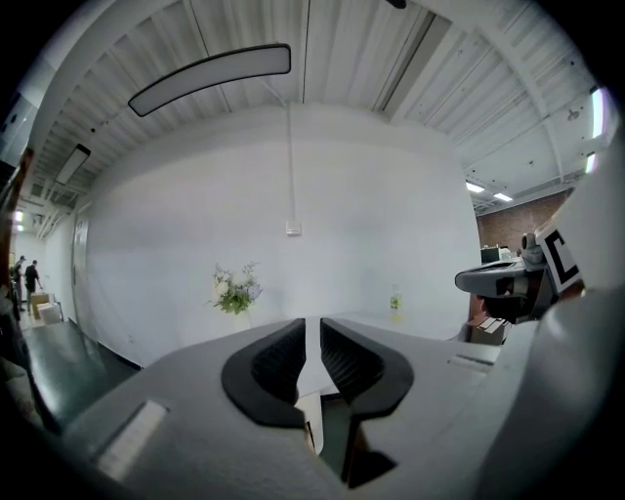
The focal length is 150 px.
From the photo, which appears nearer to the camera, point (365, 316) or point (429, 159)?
point (365, 316)

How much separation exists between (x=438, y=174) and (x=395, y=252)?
3.249 feet

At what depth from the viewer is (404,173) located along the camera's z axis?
1039 millimetres

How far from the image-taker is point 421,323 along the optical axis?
61.2cm

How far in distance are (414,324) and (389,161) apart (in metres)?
1.20

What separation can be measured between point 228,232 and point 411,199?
1.39m

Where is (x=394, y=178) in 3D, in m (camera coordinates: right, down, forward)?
(0.655, -0.570, 1.025)

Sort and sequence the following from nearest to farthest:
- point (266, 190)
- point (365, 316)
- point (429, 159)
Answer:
point (365, 316) → point (266, 190) → point (429, 159)

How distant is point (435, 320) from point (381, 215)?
2.456 feet

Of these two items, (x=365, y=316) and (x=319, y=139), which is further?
(x=319, y=139)

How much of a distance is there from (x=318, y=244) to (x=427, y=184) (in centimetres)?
112.5

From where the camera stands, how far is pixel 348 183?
99.1 cm

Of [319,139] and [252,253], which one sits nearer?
[252,253]

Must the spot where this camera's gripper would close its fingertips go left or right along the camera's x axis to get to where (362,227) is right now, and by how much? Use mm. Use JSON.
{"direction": "right", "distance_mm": 338}

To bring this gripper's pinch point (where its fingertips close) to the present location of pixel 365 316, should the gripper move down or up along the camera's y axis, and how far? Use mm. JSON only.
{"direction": "down", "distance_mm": 364}

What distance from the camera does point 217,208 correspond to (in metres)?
0.91

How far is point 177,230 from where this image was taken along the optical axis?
87.0cm

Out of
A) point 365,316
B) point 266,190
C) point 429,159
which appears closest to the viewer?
point 365,316

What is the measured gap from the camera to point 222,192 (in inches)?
36.26

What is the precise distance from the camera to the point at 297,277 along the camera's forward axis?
913 millimetres

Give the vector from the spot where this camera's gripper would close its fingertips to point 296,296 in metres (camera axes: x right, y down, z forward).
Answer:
(-0.106, 0.244, 0.793)

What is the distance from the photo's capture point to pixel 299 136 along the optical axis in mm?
1005

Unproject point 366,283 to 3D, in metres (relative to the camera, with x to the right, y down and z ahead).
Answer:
(0.365, 0.230, 0.939)

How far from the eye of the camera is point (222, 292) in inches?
15.56

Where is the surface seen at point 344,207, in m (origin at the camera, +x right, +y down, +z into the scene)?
(0.220, -0.286, 0.973)

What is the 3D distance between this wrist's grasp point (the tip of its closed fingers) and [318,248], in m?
0.83

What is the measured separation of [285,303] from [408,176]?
4.524ft
